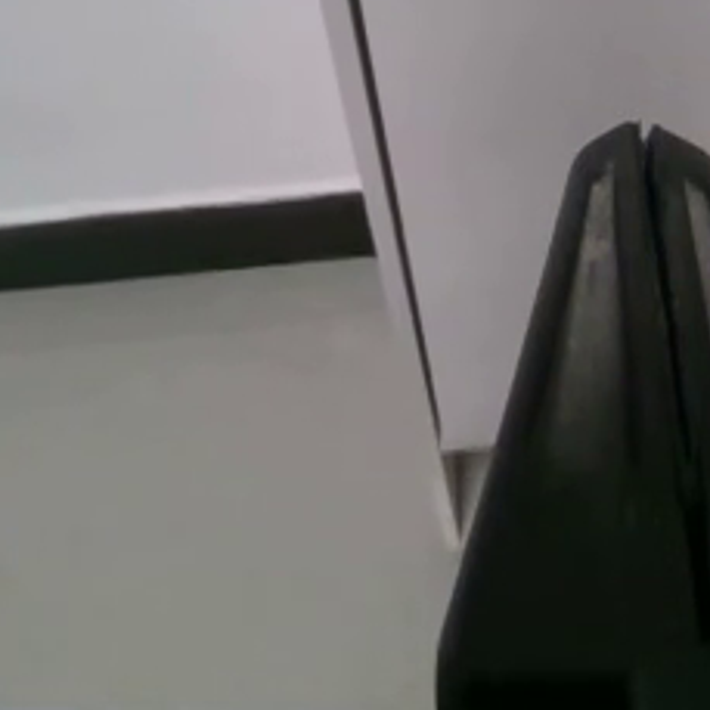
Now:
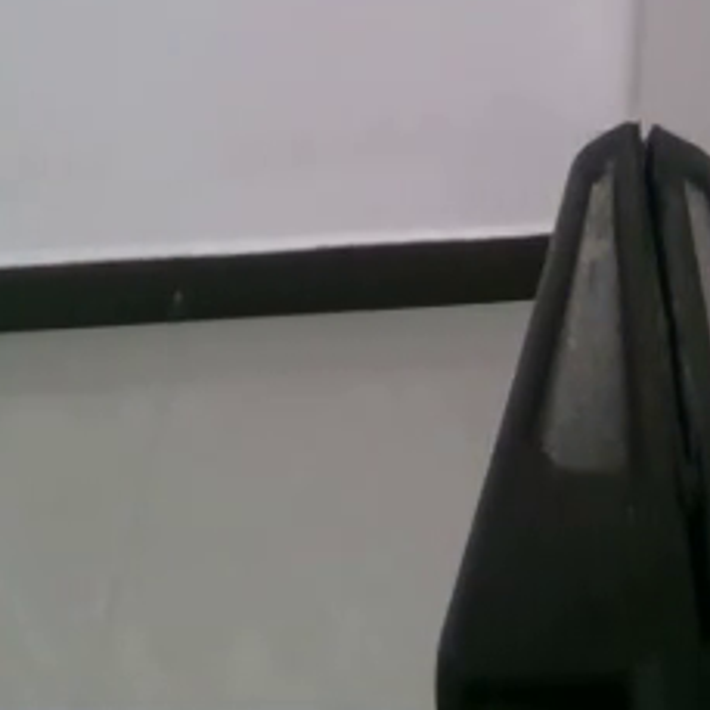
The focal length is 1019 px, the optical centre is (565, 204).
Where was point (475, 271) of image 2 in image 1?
[239, 238]
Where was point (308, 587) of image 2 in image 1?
[22, 606]
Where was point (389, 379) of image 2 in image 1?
[141, 362]
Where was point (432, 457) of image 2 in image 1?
[177, 453]
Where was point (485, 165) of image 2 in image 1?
[226, 126]
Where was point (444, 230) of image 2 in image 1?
[196, 196]
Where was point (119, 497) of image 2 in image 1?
out of view
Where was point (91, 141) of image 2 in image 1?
out of view
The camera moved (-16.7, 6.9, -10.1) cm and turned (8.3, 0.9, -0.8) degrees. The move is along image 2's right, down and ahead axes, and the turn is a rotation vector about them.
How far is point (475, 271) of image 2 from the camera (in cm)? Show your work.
In image 1: (239, 238)
Lens distortion: small
With the camera's turn undone = (239, 238) rotated by (-8.3, -0.9, 0.8) degrees = (215, 383)
Shift in x = 215 − 475 = -260 px
Pixels from centre = 215 − 565 = -350 px
Depth = (focal length × move right − pixels from centre × move ahead) / shift = (1019 × (-16.7) − (-350) × (-10.1)) / (-260) = (-17017.3 − 3535) / (-260) = -20552.3 / (-260) = 79.0 cm
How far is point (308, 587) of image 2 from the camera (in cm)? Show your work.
In image 1: (22, 606)
Lens distortion: too large to triangulate
Depth ≈ 64.8 cm
